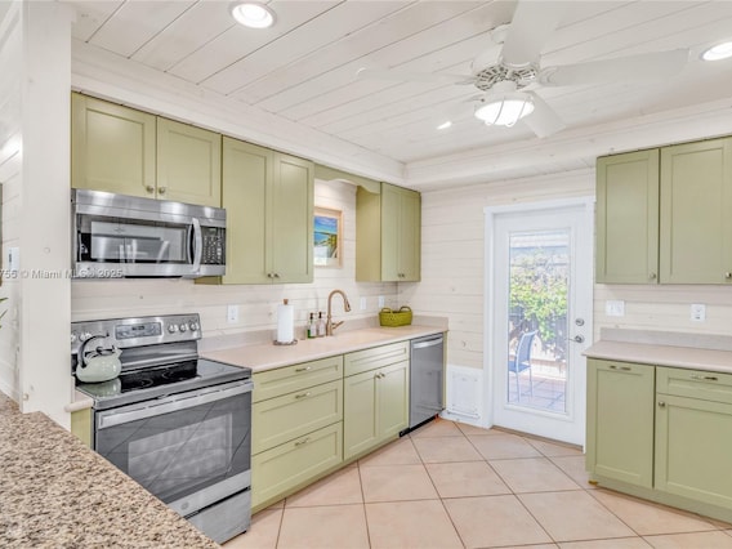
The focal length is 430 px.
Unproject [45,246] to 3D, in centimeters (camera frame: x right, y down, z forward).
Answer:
(-130, -11, 177)

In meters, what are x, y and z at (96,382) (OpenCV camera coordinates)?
(-1.29, 0.52, 2.09)

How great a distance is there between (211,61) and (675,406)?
130 inches

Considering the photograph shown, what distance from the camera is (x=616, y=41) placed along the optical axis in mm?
1986

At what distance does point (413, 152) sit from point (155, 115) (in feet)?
6.89

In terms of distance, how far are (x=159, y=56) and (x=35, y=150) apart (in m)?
0.79

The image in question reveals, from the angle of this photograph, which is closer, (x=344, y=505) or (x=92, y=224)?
(x=92, y=224)

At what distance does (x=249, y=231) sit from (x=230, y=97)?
821 mm

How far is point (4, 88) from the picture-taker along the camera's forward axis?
1947mm

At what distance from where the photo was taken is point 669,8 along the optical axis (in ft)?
5.70

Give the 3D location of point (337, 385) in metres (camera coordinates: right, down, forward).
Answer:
(-0.20, 0.78, 3.03)

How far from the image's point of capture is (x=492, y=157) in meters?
3.57

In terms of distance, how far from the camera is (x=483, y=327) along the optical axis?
4029 mm

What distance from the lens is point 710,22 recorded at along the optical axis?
1.83 metres

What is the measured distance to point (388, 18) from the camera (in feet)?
5.97

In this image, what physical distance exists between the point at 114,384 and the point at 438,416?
305 centimetres

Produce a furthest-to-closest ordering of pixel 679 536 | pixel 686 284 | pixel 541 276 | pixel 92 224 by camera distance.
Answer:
pixel 541 276
pixel 686 284
pixel 679 536
pixel 92 224

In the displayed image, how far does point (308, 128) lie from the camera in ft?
10.4

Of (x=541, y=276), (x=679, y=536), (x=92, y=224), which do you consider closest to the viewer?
(x=92, y=224)

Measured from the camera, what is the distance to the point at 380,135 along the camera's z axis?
130 inches

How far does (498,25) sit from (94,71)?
1.88 meters

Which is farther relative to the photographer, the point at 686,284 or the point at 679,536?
the point at 686,284

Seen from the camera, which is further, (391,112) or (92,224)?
(391,112)
